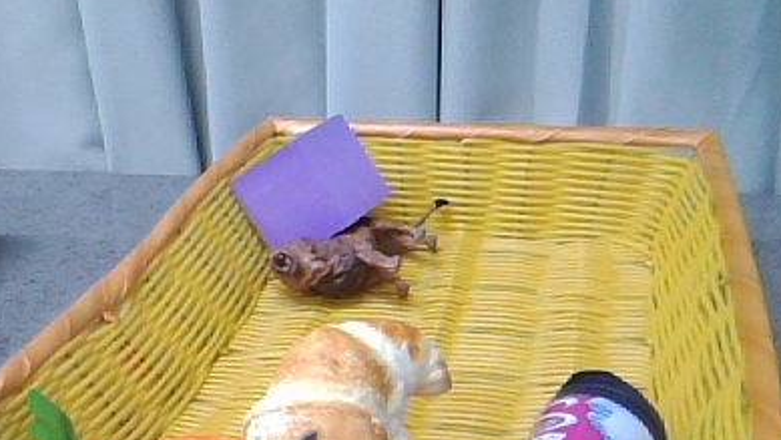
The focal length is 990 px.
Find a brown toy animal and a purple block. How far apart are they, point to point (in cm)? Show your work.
Brown toy animal: pixel (352, 262), depth ≈ 54.4 cm
Purple block: pixel (308, 191), depth ≈ 56.5 cm
Offset across the image ≈ 4.7 cm
Depth offset = 56.5 - 54.4 = 2.1 cm
Total distance = sqrt(offset across the image^2 + depth offset^2) = sqrt(4.7^2 + 2.1^2) = 5.1 cm
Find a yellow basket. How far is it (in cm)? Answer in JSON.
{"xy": [597, 248], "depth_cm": 59.4}
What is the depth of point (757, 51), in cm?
68.5
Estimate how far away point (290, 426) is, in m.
0.333
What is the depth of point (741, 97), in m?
0.699
